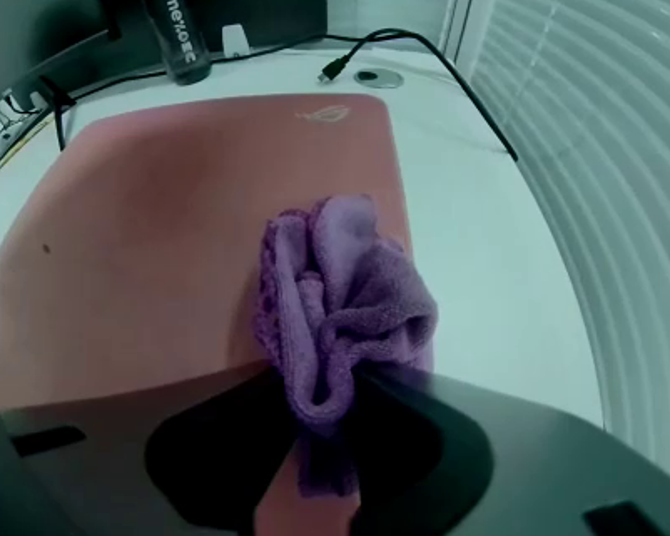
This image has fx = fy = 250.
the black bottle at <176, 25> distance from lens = 20cm
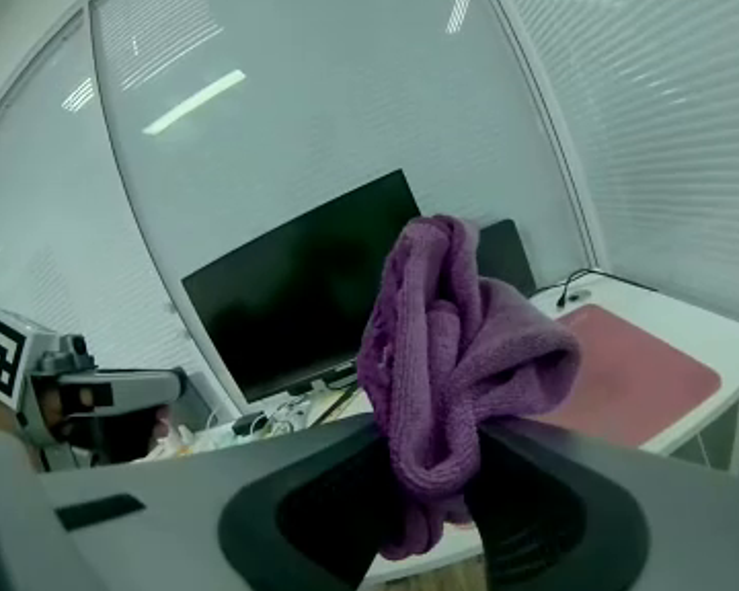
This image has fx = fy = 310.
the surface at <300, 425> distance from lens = 79cm
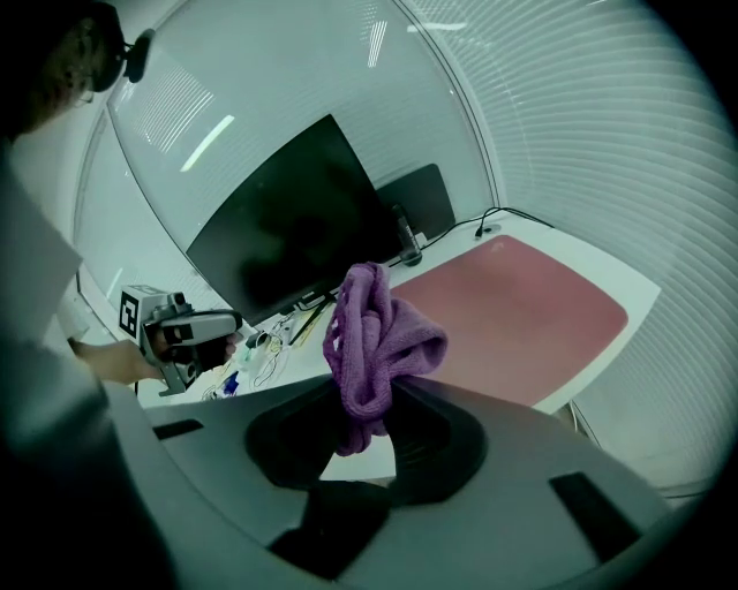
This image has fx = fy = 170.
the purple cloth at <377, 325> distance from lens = 10cm
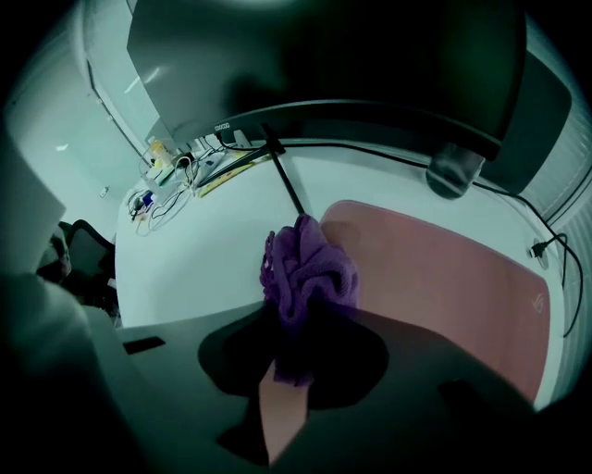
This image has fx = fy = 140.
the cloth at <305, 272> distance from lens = 10cm
